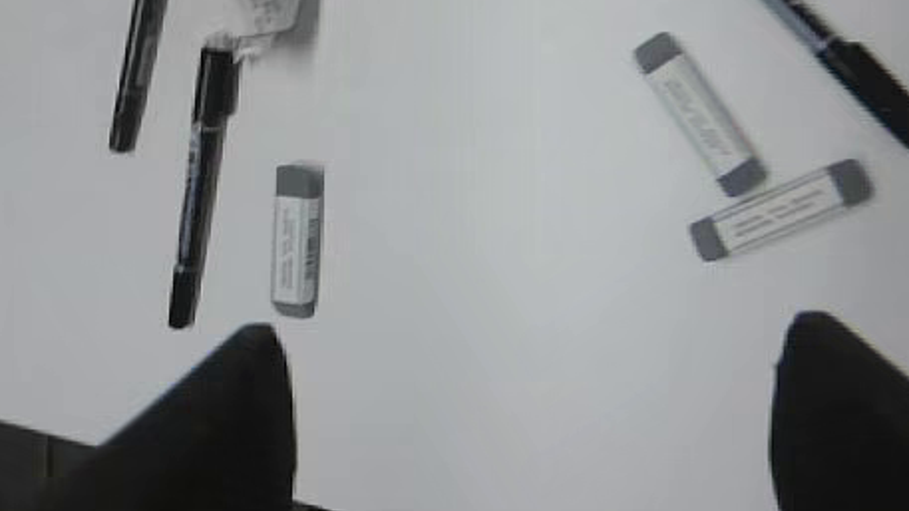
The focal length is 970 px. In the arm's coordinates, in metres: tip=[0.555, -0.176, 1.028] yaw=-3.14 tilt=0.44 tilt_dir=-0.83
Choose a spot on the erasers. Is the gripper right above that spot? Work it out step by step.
Erasers: pixel (703, 112)
Spot straight below the gripper: (725, 189)
Offset right in the picture: about -0.008 m
Offset up in the picture: about 0.027 m
Picture right, in the arm's axes = (cos(yaw), sin(yaw)) = (cos(-3.14), sin(-3.14)) = (-1.000, -0.002)
Picture up, in the arm's axes = (-sin(yaw), cos(yaw)) = (0.002, -1.000)
Move = offset right * picture right + offset up * picture up = -0.008 * (-1.000, -0.002) + 0.027 * (0.002, -1.000) = (0.008, -0.027) m
New position = tip + move = (0.555, -0.176) + (0.008, -0.027) = (0.563, -0.203) m
Distance to move = sqrt(0.008^2 + (-0.027)^2) = 0.028 m
Lined up (within 0.02 m)? 0.028 >= 0.02, so no
